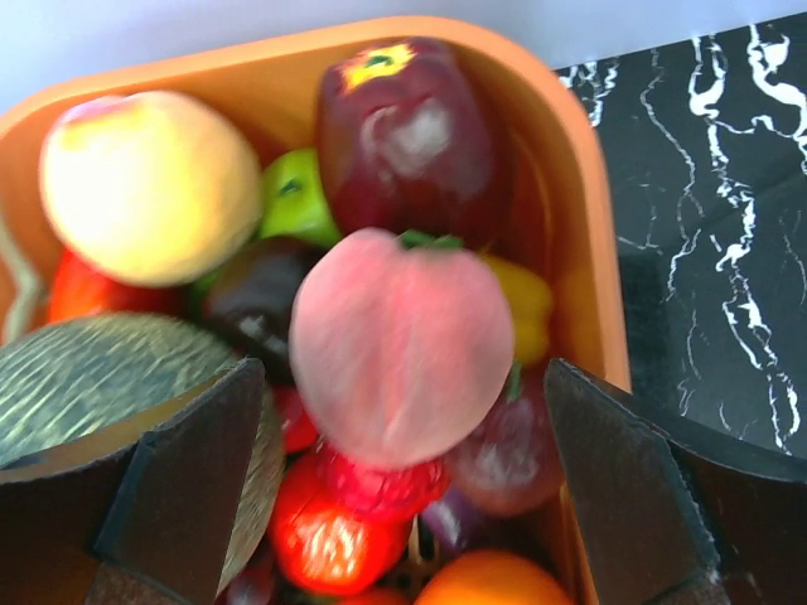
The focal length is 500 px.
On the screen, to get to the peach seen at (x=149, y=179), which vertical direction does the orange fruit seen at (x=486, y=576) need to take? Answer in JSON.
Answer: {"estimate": "up"}
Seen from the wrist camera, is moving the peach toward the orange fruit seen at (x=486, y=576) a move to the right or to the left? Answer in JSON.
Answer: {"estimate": "right"}
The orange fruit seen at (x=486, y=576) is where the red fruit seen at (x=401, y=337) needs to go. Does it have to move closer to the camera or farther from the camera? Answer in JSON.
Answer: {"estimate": "farther"}
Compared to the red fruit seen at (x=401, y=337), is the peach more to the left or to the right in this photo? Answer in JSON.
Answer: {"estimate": "left"}
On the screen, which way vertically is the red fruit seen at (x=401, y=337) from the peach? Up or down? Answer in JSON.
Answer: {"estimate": "down"}
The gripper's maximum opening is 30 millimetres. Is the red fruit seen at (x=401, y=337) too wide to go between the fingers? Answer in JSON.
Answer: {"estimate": true}
